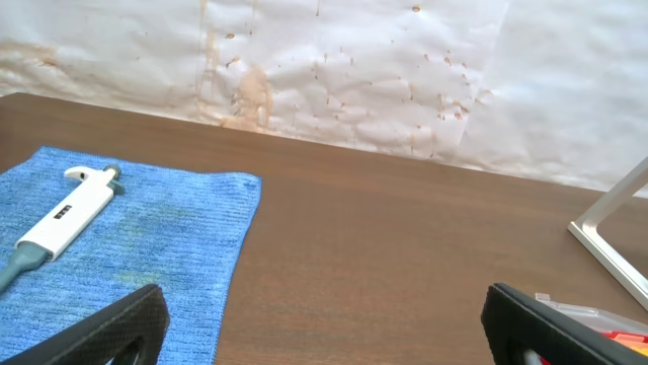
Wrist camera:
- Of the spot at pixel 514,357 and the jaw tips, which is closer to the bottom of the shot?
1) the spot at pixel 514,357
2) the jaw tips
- 1
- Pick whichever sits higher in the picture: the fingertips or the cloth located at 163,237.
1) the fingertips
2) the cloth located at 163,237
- 2
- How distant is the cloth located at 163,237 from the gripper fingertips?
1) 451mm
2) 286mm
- 2
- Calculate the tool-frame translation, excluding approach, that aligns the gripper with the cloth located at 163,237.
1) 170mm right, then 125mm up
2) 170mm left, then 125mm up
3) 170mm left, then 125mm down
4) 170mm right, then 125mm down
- 3
